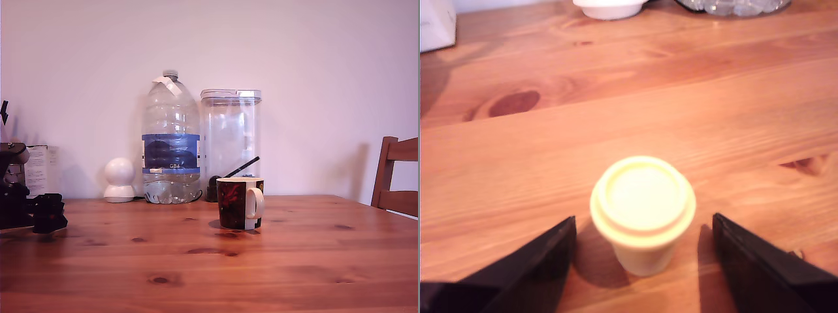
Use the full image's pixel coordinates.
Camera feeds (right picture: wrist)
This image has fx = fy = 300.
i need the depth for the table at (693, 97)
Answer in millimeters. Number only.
214
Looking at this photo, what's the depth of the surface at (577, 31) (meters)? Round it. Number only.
0.31
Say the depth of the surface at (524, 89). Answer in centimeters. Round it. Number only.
24
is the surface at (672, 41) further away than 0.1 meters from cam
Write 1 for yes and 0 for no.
1
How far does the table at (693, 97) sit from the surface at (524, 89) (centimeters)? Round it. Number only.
13
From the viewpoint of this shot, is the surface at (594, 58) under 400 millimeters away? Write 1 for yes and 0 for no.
1
